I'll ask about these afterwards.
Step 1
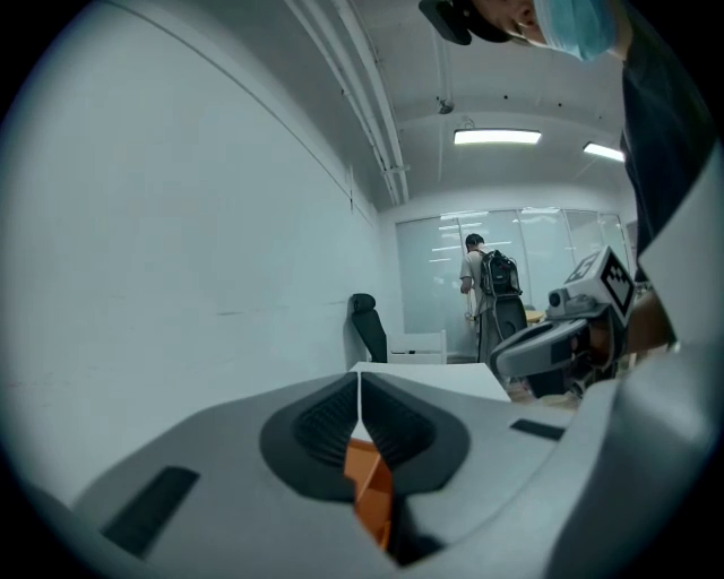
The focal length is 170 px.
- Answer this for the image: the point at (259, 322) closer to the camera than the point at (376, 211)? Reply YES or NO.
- YES.
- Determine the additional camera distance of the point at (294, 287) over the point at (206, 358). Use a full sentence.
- With the point at (206, 358) set to zero depth, the point at (294, 287) sits at 42.8 cm.
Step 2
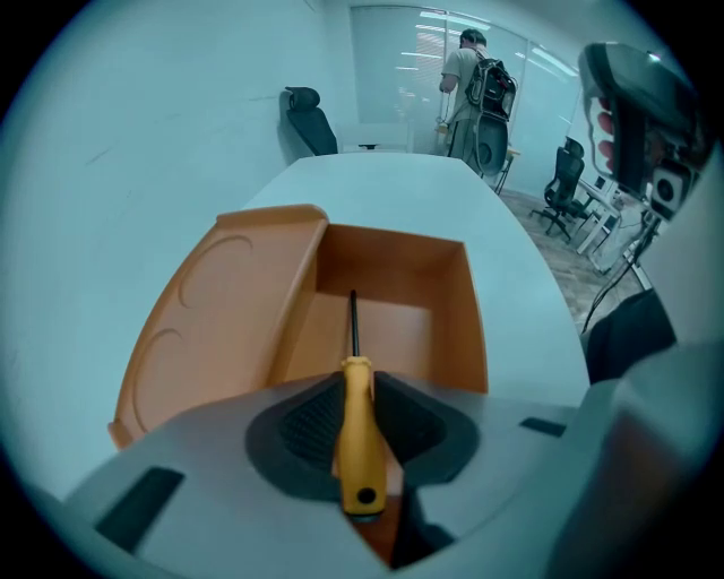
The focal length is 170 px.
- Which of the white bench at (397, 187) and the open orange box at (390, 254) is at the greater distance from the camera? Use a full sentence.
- Depth comparison of the white bench at (397, 187) and the open orange box at (390, 254): the farther is the white bench.
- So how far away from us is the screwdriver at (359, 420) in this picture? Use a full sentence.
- The range from the camera to the screwdriver at (359, 420) is 9.1 cm.
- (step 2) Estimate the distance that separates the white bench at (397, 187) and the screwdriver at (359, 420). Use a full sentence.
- The white bench at (397, 187) and the screwdriver at (359, 420) sit about 38.2 cm from each other.
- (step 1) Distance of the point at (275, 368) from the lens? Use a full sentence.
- In camera coordinates, the point at (275, 368) has a depth of 64.3 cm.
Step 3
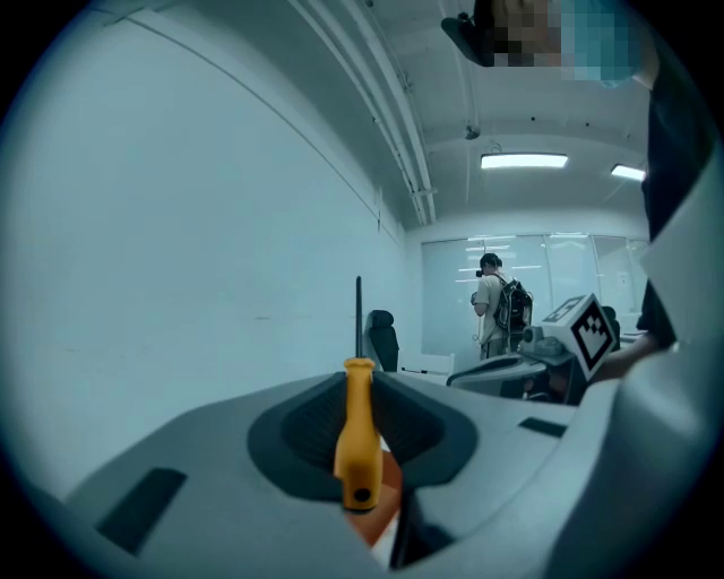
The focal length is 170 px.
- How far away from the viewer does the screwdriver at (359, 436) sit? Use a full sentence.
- The screwdriver at (359, 436) sits 8.3 cm from the camera.
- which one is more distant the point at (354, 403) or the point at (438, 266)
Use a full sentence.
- Out of the point at (354, 403) and the point at (438, 266), the one further from the camera is the point at (438, 266).
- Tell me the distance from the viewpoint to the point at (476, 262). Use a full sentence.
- The estimated depth of the point at (476, 262) from the camera is 246.4 cm.
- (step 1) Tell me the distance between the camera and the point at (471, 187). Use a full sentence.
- The point at (471, 187) has a depth from the camera of 242.3 cm.
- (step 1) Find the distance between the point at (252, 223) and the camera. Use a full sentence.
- The distance between the camera and the point at (252, 223) comes out to 60.1 cm.
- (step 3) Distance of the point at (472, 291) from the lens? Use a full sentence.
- Relative to the camera, the point at (472, 291) sits at a depth of 244.6 cm.
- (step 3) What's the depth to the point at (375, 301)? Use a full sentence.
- The point at (375, 301) lies at roughly 164.3 cm from the camera.
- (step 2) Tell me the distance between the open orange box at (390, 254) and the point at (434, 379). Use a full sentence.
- The straight-line distance between the open orange box at (390, 254) and the point at (434, 379) is 12.1 cm.
